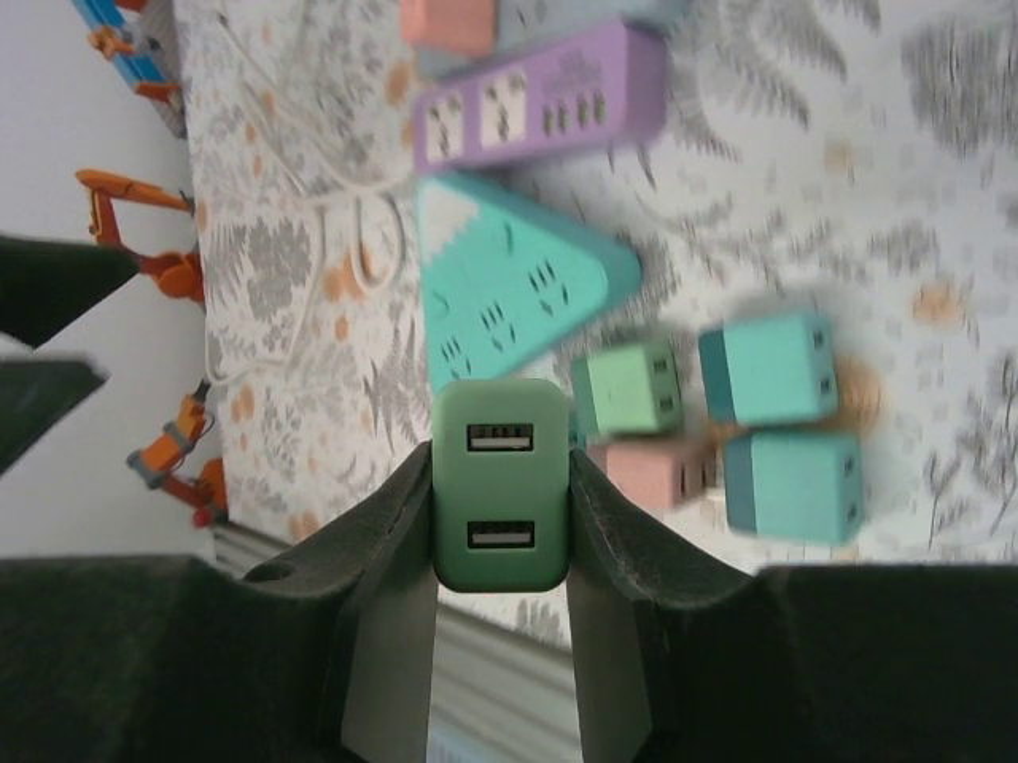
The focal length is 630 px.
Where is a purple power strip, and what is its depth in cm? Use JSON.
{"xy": [589, 91], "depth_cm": 28.4}
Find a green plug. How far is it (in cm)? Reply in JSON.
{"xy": [500, 429], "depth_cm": 11.5}
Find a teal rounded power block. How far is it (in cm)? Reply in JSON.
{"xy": [769, 366], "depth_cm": 23.9}
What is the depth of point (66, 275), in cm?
27.7
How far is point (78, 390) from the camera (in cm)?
23.0
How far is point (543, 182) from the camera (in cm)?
35.0
